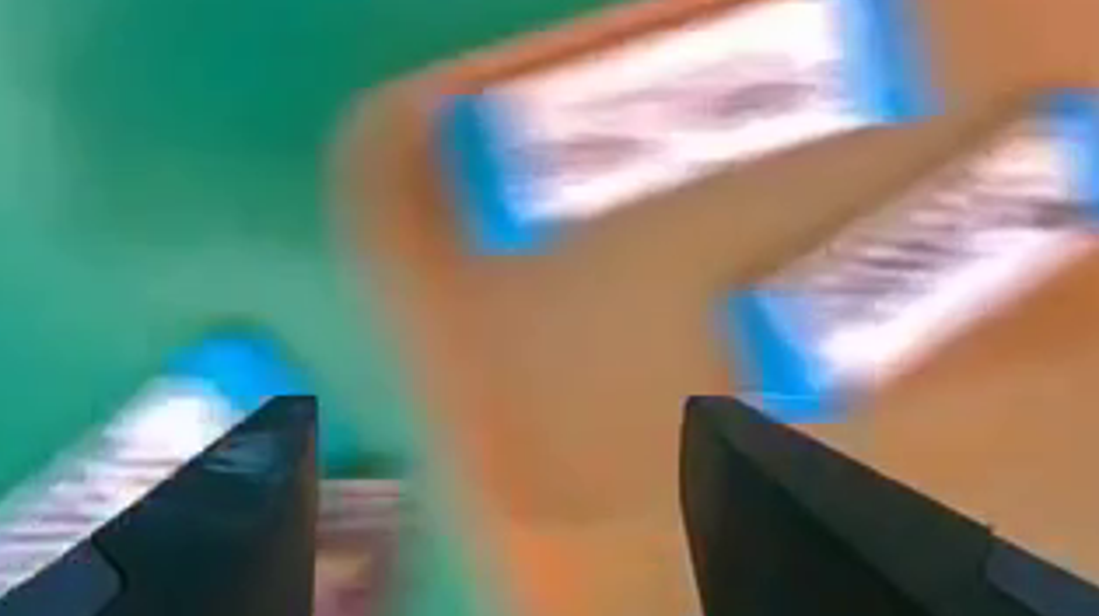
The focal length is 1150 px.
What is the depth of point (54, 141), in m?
0.228
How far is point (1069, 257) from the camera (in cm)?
24.9
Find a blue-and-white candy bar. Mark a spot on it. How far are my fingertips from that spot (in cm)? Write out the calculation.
Where the fingertips would meet: at (533, 460), depth ≈ 10.9 cm
Blue-and-white candy bar: at (1062, 183), depth ≈ 24.6 cm
Ahead = object depth − fingertip depth = 24.6 − 10.9 = 13.7 cm
Right of the fingertips ≈ 12.8 cm
Down from the fingertips ≈ -3.6 cm
Total distance = √(ahead² + right² + down²) = √(13.7² + 12.8² + (-3.6)²) = 19.1 cm
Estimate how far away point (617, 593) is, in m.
0.263
